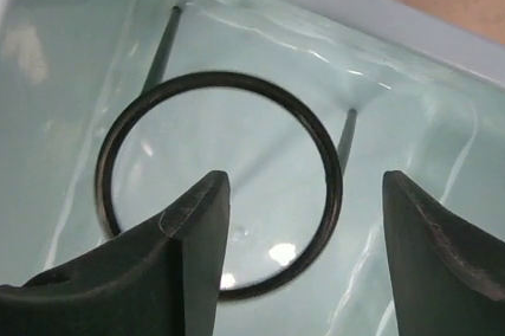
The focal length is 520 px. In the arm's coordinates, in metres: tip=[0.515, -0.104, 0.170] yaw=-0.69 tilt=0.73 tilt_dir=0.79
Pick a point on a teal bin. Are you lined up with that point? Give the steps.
Teal bin: at (502, 101)
Spot straight below the gripper: (288, 111)
Error right in the image ≈ 0.064 m
Error up in the image ≈ 0.022 m
Image right, in the arm's axes = (cos(yaw), sin(yaw)) = (cos(-0.69), sin(-0.69)) = (0.771, -0.637)
Image up, in the arm's axes = (-sin(yaw), cos(yaw)) = (0.637, 0.771)
Move = error right · image right + error up · image up = 0.064 · (0.771, -0.637) + 0.022 · (0.637, 0.771) = (0.063, -0.024) m
Goal = tip + move = (0.515, -0.104) + (0.063, -0.024) = (0.578, -0.128) m
Length of the move = √(0.063² + (-0.024)²) = 0.067 m
Lined up (within 0.02 m)? 0.067 ≥ 0.02, so no
